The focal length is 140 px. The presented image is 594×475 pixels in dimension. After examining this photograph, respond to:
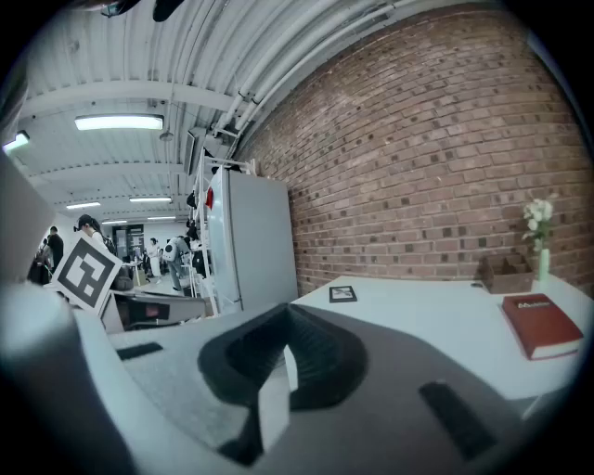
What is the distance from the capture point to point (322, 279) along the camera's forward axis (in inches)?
39.30

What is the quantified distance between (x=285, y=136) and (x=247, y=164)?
527 mm

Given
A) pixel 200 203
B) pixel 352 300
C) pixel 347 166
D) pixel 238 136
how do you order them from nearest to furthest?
pixel 352 300
pixel 347 166
pixel 200 203
pixel 238 136

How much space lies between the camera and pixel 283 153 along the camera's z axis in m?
1.19

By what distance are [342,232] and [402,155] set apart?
556mm

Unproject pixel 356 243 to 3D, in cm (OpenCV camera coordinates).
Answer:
(39.6, 3.9, 79.1)

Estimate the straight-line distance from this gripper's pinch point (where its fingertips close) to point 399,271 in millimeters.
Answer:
779

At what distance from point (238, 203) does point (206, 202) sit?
31.4cm

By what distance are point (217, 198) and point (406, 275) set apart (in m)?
1.16

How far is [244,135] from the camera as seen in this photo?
1790 millimetres

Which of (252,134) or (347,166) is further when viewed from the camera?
(252,134)

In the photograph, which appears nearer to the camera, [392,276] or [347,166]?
[392,276]

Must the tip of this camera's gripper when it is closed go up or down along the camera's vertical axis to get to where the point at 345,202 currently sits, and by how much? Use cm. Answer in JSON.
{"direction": "up", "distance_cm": 26.6}

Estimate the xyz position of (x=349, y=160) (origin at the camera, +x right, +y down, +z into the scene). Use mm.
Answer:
(362, -476, 763)

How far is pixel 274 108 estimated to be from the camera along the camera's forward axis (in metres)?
1.24

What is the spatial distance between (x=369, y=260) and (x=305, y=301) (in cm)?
44.8

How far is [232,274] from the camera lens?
77.1 cm

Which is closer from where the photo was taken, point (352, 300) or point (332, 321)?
point (332, 321)

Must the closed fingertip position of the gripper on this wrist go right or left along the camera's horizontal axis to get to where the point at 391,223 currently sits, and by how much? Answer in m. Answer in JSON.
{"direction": "right", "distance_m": 0.530}

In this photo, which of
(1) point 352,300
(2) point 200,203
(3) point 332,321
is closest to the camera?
(3) point 332,321

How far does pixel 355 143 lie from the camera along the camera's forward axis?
717 mm

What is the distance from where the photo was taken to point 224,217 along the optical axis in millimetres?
756

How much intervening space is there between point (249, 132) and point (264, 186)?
1.41m

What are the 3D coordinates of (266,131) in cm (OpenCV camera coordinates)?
(-27.0, -120.9, 136.6)

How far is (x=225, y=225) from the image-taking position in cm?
76.1

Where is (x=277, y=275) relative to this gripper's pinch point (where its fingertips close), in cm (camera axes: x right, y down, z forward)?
(-8.4, 22.0, 87.7)

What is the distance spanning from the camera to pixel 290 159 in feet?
3.71
